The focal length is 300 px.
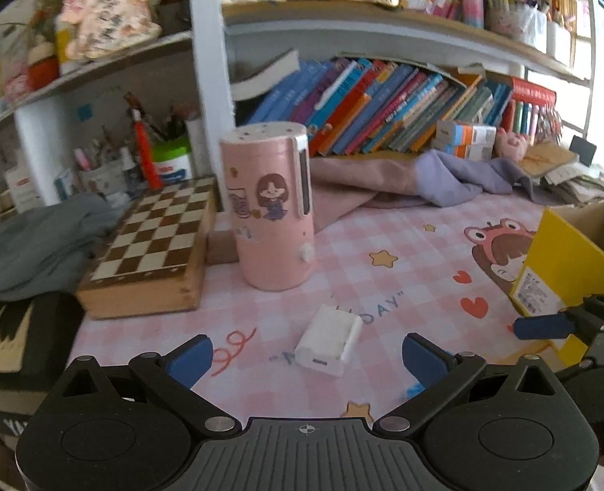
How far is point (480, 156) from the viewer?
1.757ft

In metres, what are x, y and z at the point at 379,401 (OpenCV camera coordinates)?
(0.061, 0.122, 0.205)

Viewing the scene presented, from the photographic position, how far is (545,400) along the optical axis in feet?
0.167

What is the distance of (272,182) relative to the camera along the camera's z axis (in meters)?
0.250

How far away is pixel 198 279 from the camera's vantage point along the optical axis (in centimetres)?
31.5

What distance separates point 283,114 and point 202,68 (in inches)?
7.07

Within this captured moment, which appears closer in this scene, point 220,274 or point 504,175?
point 220,274

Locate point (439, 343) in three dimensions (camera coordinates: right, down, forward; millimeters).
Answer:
(128, 89, 245)

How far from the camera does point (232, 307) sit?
30.1 centimetres

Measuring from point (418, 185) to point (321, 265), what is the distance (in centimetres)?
20.8

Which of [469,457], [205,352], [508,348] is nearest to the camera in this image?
[469,457]

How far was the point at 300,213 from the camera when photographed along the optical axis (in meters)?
0.274

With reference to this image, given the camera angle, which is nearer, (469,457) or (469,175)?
(469,457)

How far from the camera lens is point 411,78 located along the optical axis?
19.10 inches

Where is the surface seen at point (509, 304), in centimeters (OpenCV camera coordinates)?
(23.3, 6.2, 27.2)

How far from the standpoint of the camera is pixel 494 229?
0.397 m

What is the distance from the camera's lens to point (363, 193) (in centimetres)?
43.8

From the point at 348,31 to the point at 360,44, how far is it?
0.149 feet

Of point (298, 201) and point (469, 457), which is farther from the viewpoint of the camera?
point (298, 201)

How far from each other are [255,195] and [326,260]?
137 millimetres

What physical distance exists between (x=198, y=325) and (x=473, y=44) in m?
0.746

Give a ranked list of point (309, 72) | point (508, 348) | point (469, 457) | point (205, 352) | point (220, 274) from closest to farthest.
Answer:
point (469, 457) → point (205, 352) → point (508, 348) → point (220, 274) → point (309, 72)

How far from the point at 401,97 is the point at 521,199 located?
1.045 ft
